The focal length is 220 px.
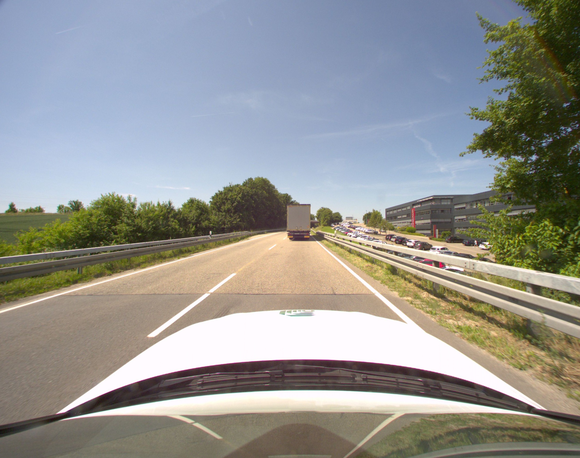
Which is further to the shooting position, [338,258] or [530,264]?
[338,258]

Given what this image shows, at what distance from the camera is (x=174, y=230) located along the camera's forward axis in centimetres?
2784

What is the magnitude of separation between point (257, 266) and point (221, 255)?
4.97 meters

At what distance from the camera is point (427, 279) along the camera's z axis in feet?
15.1

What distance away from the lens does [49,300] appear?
5029 millimetres

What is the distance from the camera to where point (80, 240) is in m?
20.5

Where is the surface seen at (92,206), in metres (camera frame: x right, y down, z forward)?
(-20.19, -2.08, 21.72)

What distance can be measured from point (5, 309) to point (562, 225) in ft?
44.1

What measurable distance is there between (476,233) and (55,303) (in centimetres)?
1428

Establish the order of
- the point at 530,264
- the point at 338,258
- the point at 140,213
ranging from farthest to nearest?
the point at 140,213
the point at 338,258
the point at 530,264

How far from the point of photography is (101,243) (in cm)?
2130

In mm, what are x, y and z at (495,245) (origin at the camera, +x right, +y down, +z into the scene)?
(6645, 581, 7169)

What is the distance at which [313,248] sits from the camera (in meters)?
16.3

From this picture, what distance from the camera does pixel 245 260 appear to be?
10339mm

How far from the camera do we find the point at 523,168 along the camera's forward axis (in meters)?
8.11

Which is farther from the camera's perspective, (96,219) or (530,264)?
(96,219)

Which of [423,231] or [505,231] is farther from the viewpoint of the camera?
[423,231]

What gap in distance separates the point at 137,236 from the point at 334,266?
22.4 metres

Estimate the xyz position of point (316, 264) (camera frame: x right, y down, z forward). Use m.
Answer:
(0.94, 1.53, 9.19)

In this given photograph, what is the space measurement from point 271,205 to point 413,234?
161ft

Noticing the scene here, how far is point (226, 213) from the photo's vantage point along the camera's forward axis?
44690mm

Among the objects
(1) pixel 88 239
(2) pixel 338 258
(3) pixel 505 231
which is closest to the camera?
(3) pixel 505 231

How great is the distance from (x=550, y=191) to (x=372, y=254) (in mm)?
6421
